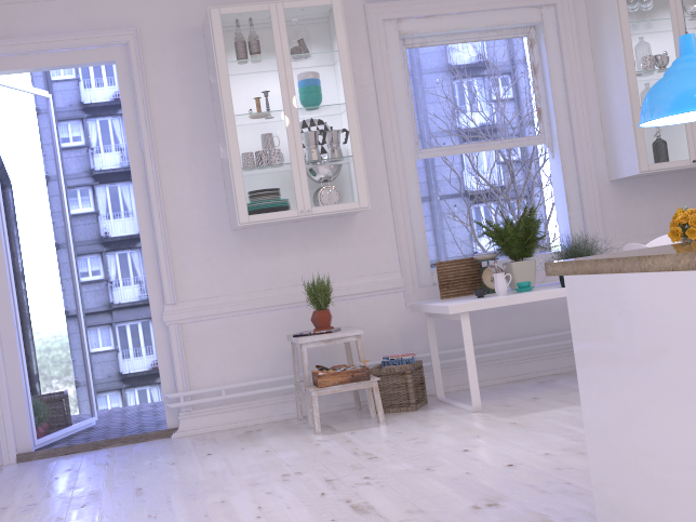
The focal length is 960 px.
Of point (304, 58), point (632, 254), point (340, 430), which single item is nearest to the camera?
point (632, 254)

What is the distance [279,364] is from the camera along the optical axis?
610cm

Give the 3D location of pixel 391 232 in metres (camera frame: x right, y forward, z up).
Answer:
(0.28, 6.30, 0.18)

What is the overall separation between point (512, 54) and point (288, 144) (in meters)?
1.90

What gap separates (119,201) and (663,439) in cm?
731

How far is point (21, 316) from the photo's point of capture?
6059 mm

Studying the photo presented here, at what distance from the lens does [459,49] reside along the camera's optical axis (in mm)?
6603

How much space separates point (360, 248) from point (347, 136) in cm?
79

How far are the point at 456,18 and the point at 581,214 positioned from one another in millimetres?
1576

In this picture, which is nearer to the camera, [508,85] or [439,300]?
[439,300]

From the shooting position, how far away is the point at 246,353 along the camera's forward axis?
19.9 feet

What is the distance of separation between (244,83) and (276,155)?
46 cm

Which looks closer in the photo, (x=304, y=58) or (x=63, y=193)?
(x=304, y=58)

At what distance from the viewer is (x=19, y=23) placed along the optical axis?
581cm

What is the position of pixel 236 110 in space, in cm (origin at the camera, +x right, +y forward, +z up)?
(-67, 570, 89)

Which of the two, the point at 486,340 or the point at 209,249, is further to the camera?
the point at 486,340

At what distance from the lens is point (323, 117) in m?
5.82

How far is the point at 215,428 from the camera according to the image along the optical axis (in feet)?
19.5

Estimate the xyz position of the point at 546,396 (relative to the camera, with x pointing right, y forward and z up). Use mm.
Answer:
(1153, 5622, -788)

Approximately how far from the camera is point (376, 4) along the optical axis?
6315mm

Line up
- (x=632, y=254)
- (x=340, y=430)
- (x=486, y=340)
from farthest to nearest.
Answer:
1. (x=486, y=340)
2. (x=340, y=430)
3. (x=632, y=254)

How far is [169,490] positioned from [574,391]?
2.50 metres

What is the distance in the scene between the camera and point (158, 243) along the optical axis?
594 centimetres
